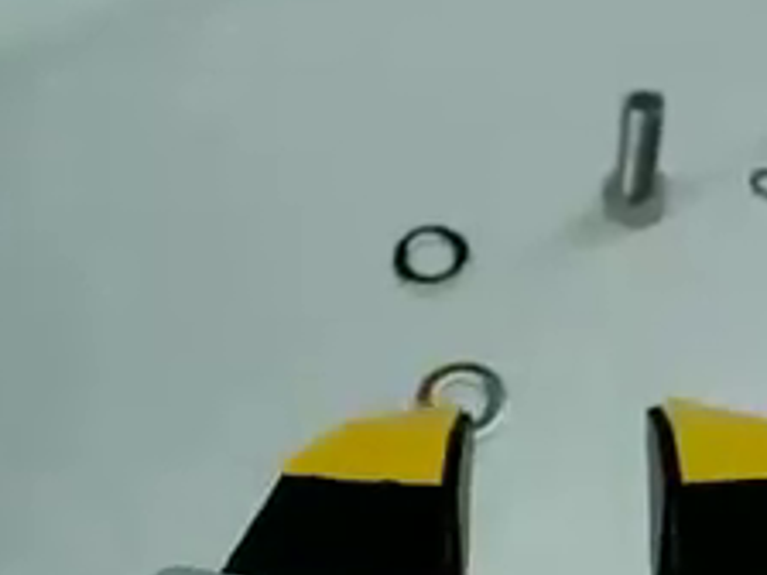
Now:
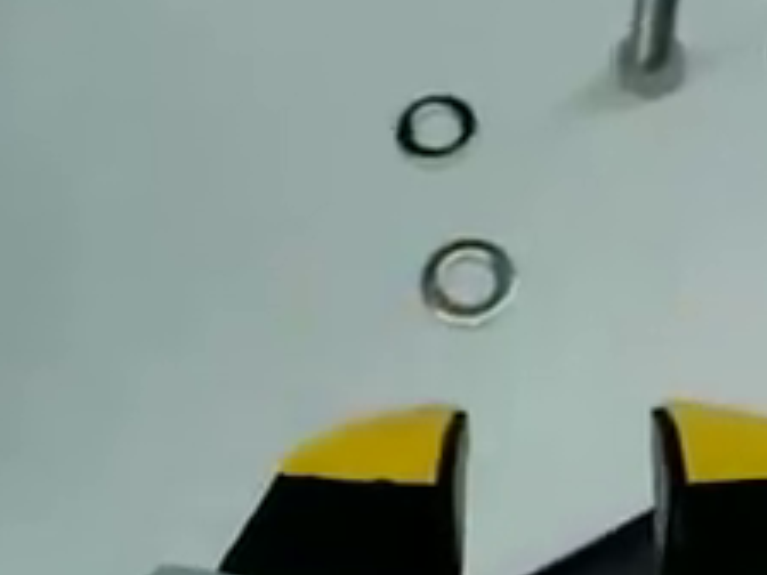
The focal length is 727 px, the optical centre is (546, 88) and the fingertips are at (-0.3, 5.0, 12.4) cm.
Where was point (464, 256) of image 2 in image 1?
[458, 379]
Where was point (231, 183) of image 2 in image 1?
[232, 299]
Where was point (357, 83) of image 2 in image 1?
[355, 210]
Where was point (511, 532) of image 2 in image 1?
out of view
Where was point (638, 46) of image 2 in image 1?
[623, 180]
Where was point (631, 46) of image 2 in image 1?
[617, 180]
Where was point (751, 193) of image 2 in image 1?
[732, 317]
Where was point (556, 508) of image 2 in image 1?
out of view
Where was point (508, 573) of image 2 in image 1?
out of view
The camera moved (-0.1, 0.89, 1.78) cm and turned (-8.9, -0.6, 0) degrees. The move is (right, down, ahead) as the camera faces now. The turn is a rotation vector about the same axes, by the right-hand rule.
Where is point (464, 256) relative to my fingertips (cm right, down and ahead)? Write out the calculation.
Match in image 1: (458, 379)
Lens distortion: too large to triangulate
Estimated depth: about 27.8 cm
Right of the camera: about -3.2 cm
Down from the camera: about 6.6 cm
From the fingertips = (right, down, depth) - fingertips = (-3.2, 6.6, 27.8) - (-0.3, 5.0, 12.4) = (-2.9, 1.6, 15.4) cm
Between the fingers? no
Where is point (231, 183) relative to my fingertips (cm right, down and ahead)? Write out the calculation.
Match in image 1: (232, 299)
Lens distortion: too large to triangulate
Estimated depth: about 30.0 cm
Right of the camera: about -14.0 cm
Down from the camera: about 4.2 cm
From the fingertips = (right, down, depth) - fingertips = (-14.0, 4.2, 30.0) - (-0.3, 5.0, 12.4) = (-13.7, -0.8, 17.6) cm
Between the fingers? no
